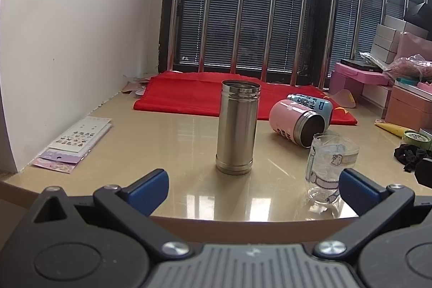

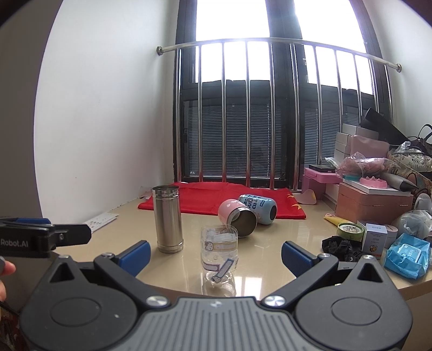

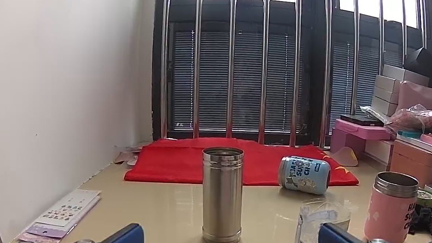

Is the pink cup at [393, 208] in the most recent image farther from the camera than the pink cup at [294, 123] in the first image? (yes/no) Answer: no
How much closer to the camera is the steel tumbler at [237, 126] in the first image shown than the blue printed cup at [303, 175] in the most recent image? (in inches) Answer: 7.9
